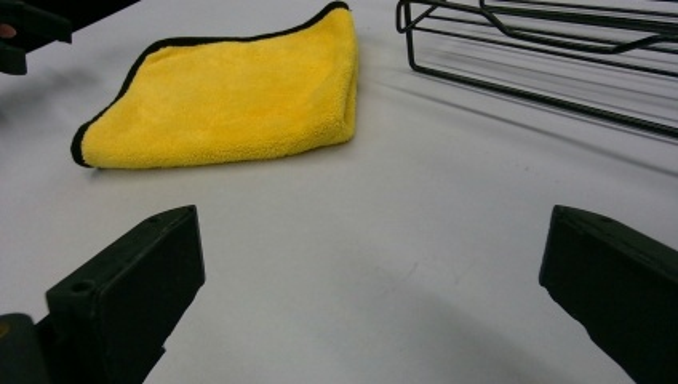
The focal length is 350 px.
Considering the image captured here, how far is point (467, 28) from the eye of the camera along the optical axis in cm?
28.8

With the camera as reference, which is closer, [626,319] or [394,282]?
[626,319]

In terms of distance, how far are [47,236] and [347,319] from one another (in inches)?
8.16

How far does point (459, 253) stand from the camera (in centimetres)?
15.7

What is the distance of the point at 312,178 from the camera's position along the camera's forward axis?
0.208 m

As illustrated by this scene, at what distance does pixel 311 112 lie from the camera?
219 millimetres

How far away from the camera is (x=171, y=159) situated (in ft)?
0.765

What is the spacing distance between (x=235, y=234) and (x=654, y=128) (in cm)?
22.8

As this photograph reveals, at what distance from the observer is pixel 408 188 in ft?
0.617

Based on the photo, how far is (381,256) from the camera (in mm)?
164

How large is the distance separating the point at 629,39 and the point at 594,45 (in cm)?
2.2

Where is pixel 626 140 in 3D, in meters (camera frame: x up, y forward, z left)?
(0.027, 0.180, -0.150)

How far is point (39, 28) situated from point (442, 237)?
17.42 inches

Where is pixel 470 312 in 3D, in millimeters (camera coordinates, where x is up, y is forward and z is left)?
(-49, 139, -53)

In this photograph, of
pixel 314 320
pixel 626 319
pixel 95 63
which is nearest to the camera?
pixel 626 319

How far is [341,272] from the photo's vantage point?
0.163 m

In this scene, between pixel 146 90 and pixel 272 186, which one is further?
pixel 146 90

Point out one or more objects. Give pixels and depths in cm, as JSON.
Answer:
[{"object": "cloth", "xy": [232, 90], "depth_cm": 26.4}]
